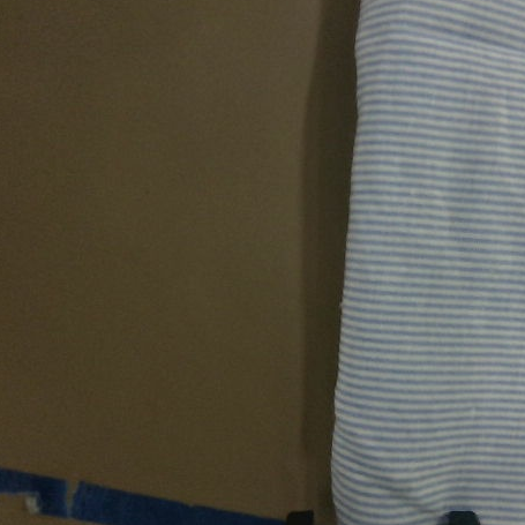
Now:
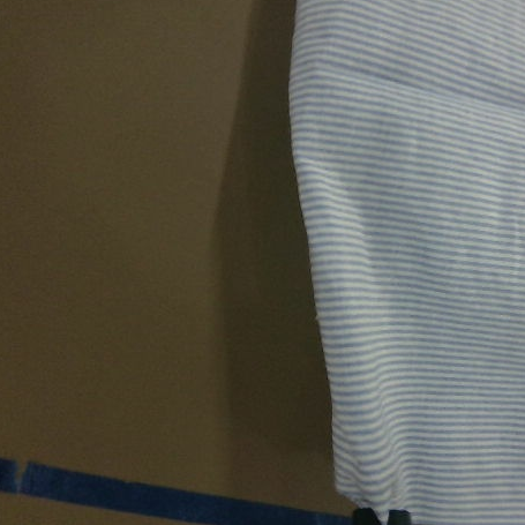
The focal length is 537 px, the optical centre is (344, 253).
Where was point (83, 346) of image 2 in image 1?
[138, 351]
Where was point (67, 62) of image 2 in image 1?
[115, 29]
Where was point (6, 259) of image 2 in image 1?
[51, 252]
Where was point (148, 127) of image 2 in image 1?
[205, 100]
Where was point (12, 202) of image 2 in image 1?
[57, 188]
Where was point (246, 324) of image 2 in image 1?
[319, 324]
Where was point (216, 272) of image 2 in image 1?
[284, 265]
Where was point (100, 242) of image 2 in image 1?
[155, 232]
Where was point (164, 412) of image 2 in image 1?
[229, 425]
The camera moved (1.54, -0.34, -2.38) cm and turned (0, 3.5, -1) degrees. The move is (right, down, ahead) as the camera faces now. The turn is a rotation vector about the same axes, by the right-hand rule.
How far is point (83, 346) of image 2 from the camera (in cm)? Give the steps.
In image 1: (138, 351)
Lens distortion: small
Corrected for the turn = (138, 351) rotated by (0, -3.5, 1) degrees = (98, 350)
Parallax in x = 98 - 83 = 15 px
Pixels from centre = 98 - 344 = -246 px
Depth = (focal length · move right - pixels from centre · move ahead) / parallax = (537 · 1.54 - (-246) · (-2.38)) / 15 = (826.98 - 585.48) / 15 = 241.5 / 15 = 16.1 cm
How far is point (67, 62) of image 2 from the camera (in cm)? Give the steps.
In image 1: (115, 29)
Lens distortion: small
Corrected for the turn = (115, 29) rotated by (0, -3.5, 1) degrees = (79, 18)
Parallax in y = 18 - 62 = -44 px
Pixels from centre = 18 - 253 = -235 px
Depth = (focal length · move down - pixels from centre · move ahead) / parallax = (537 · (-0.34) - (-235) · (-2.38)) / (-44) = (-182.58 - 559.3) / (-44) = -741.88 / (-44) = 16.9 cm
